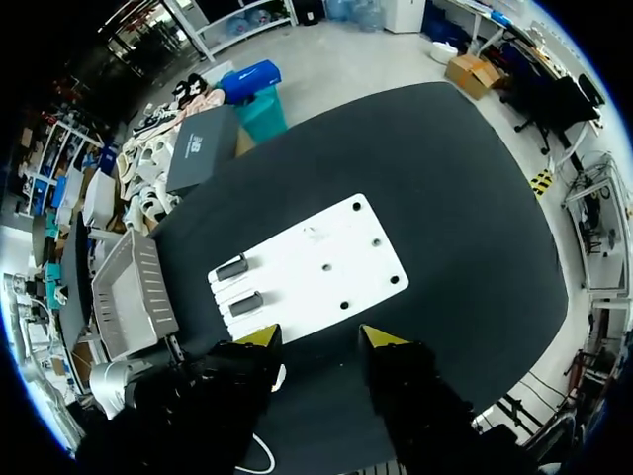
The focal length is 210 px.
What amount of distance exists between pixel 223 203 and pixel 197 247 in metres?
0.100

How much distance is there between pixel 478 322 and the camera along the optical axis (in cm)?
26.5

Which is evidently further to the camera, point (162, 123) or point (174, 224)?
point (162, 123)

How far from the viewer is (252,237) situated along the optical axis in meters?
0.336

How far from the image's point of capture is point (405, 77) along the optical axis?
1.161m

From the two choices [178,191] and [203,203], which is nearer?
[203,203]

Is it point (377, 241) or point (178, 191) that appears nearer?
point (377, 241)

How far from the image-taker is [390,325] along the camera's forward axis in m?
0.288

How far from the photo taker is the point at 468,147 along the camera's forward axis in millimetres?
299

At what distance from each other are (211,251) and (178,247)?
3.78 inches

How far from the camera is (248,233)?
0.338 m

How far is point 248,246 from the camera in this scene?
334 mm

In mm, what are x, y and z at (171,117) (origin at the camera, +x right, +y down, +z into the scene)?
(-722, -636, 664)

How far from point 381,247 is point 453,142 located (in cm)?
26.2

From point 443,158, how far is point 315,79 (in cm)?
155.2

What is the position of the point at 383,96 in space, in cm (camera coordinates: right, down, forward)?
(13.0, -31.7, 33.7)

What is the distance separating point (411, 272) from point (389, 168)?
17.2 centimetres

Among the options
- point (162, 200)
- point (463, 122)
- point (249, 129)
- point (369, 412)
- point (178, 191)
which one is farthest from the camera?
point (249, 129)

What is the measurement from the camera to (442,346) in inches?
10.64

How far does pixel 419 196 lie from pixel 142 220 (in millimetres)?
1009

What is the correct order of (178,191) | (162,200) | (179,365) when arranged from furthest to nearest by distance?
(162,200), (178,191), (179,365)

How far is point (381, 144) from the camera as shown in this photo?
1.061 ft

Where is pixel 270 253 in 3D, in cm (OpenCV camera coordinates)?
(-7.8, 0.8, 31.9)
